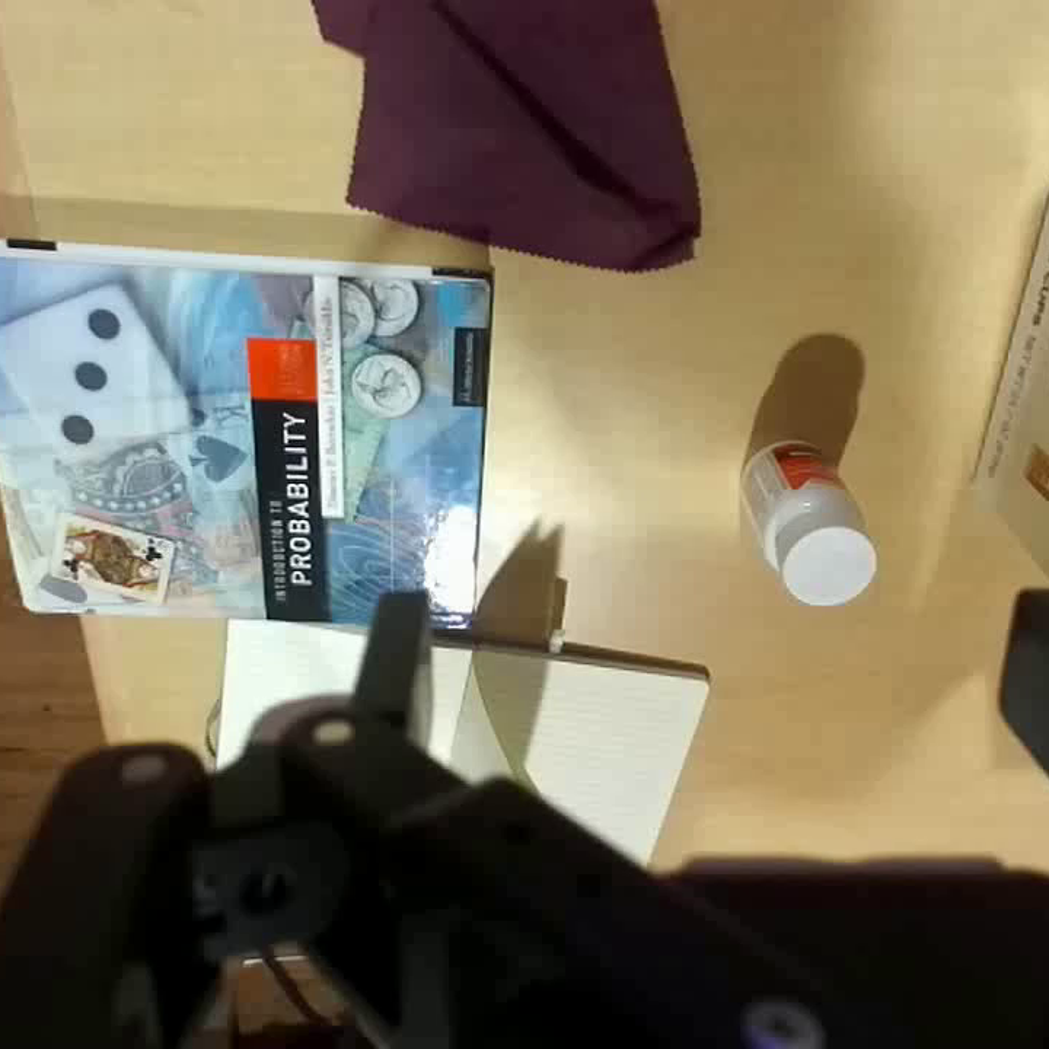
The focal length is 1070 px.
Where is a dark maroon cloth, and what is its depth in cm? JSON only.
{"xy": [522, 136], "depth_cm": 48.4}
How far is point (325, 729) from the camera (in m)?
0.114
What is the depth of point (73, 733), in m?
1.644
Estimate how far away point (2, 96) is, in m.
0.472
